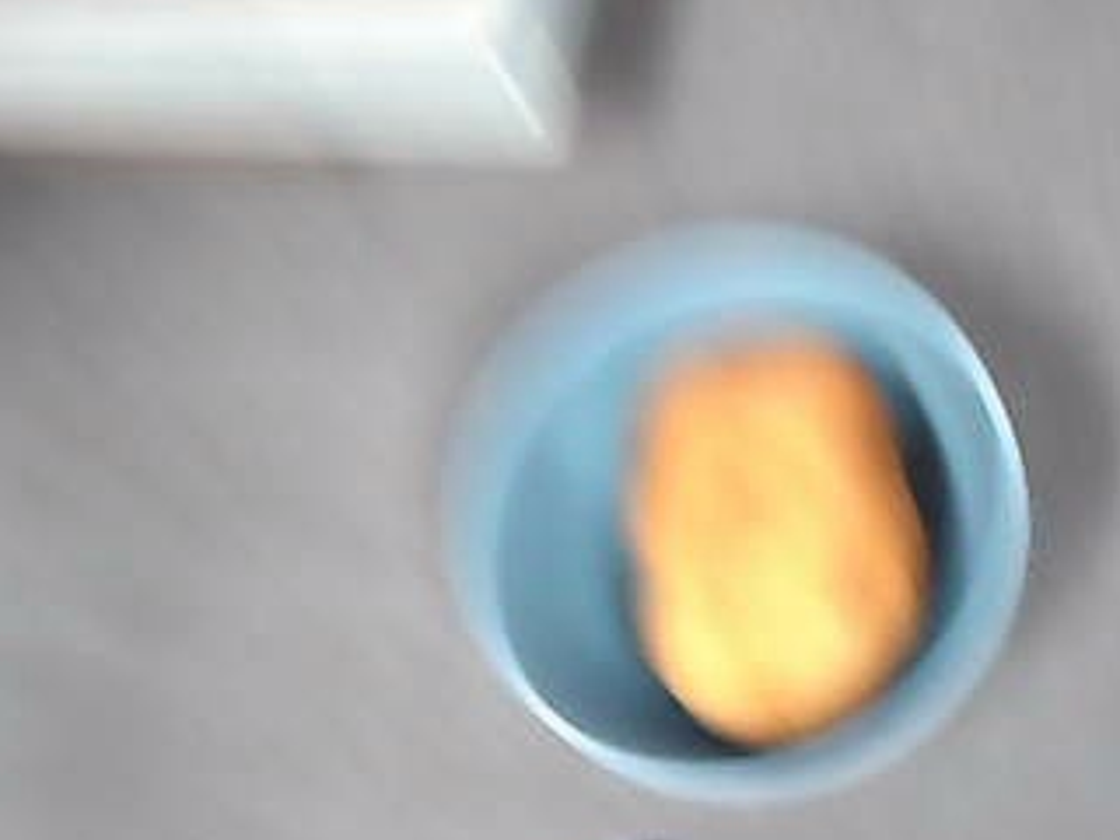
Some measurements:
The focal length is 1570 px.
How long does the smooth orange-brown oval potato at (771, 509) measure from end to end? 8.9 cm
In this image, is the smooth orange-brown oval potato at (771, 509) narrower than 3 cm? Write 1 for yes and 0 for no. 0
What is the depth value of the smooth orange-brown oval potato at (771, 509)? 33.4 cm
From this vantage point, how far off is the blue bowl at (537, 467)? 37.5 cm
